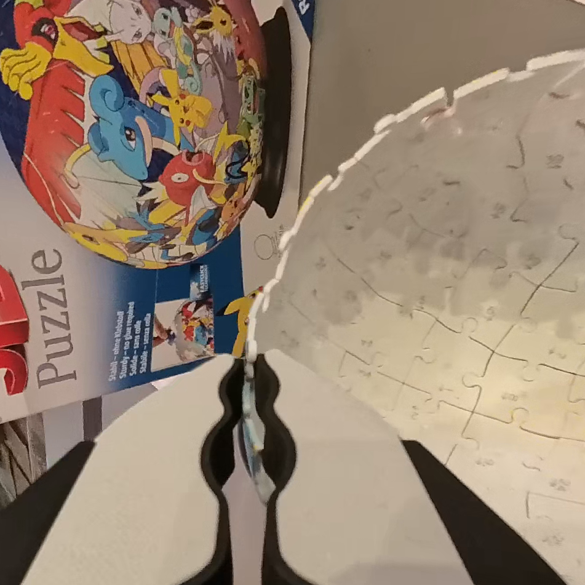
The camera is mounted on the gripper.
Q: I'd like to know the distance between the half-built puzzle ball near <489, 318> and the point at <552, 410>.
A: 37mm
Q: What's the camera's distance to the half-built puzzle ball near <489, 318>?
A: 181mm
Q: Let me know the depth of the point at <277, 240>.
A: 264mm
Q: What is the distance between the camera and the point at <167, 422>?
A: 94mm
